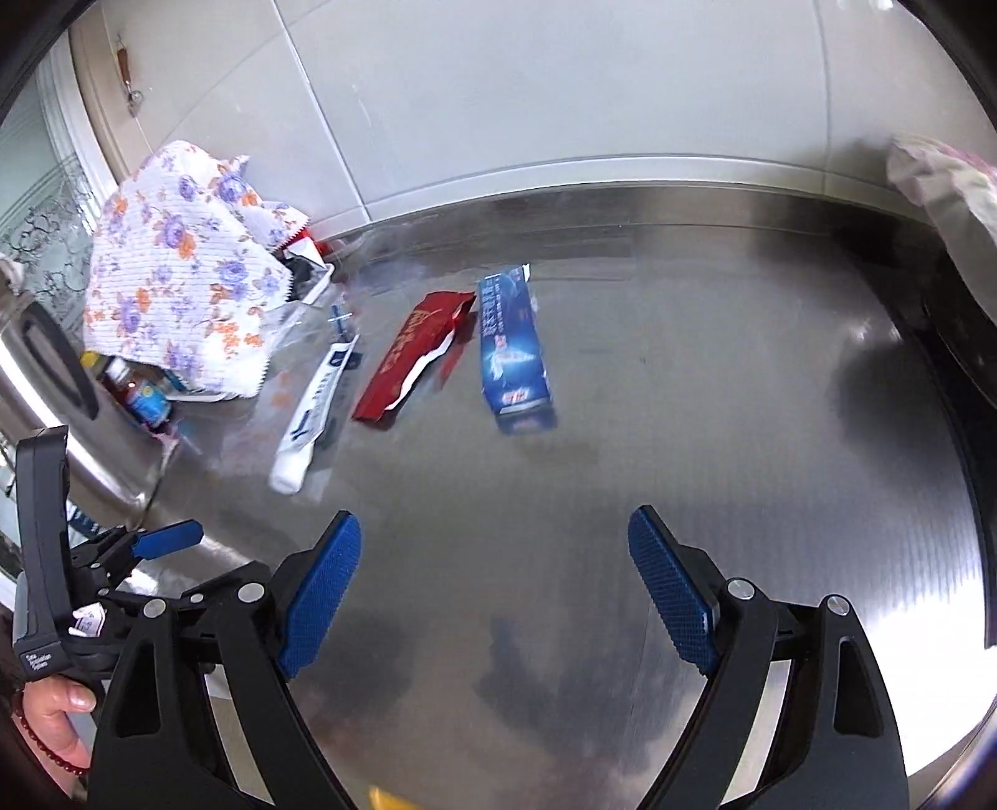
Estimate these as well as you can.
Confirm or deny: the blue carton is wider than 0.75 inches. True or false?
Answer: true
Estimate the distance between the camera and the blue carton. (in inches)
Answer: 9.1 inches
